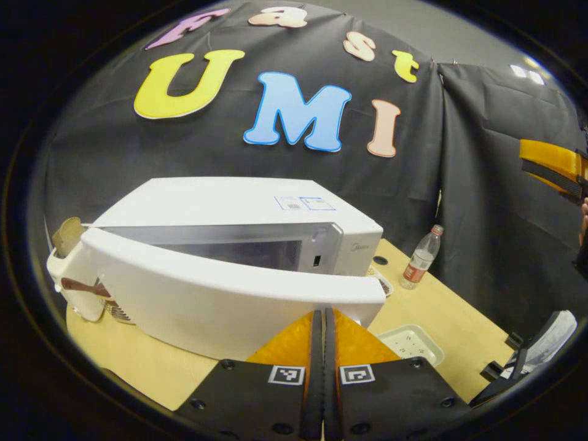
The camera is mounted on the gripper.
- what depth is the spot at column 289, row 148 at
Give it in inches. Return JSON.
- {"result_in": 25.0}
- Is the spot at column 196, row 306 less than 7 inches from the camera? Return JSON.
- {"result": true}
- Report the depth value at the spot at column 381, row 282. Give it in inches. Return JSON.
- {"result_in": 21.1}
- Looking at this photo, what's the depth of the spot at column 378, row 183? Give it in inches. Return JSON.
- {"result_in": 32.4}
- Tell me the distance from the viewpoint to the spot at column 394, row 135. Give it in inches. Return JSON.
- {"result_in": 29.3}
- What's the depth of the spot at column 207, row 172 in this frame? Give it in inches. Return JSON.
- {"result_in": 22.4}
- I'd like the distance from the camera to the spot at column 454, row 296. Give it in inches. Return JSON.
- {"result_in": 18.2}
